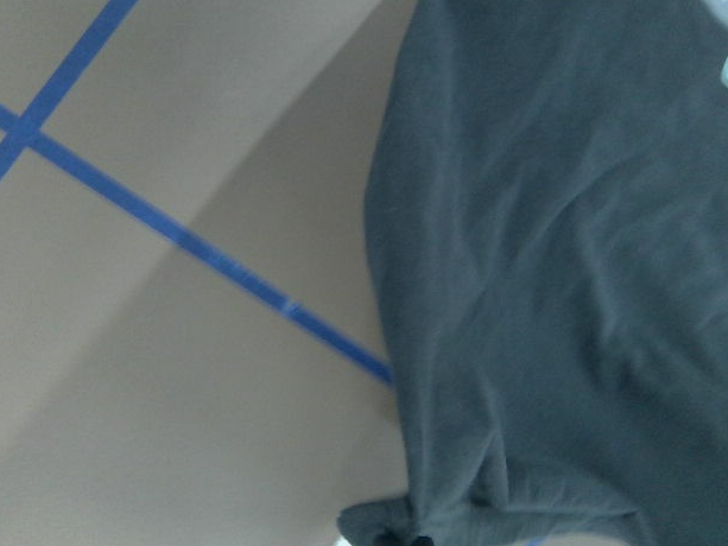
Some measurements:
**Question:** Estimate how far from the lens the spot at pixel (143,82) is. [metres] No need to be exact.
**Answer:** The spot at pixel (143,82) sits about 0.28 metres away.

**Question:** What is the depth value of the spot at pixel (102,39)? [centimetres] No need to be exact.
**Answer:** The camera is 27 centimetres from the spot at pixel (102,39).

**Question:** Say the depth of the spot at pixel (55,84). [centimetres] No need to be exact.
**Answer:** Around 27 centimetres.

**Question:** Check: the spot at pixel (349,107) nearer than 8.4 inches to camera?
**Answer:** No

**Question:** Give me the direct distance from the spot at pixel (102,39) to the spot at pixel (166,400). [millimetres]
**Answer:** Straight line: 188 millimetres.

